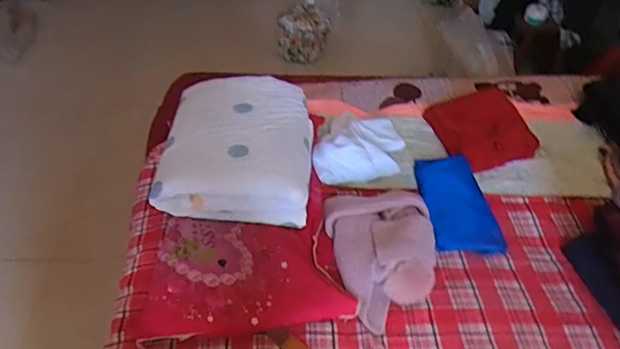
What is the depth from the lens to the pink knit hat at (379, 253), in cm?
109.2
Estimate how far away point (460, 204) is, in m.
1.20
